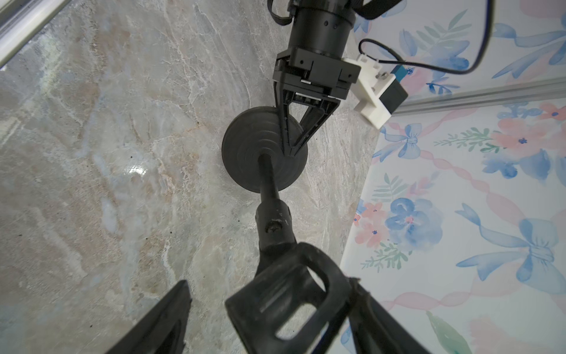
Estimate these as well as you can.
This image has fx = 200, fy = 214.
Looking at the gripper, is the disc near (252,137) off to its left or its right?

left

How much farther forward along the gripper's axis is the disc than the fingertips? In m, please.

0.169 metres

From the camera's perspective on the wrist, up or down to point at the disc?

up

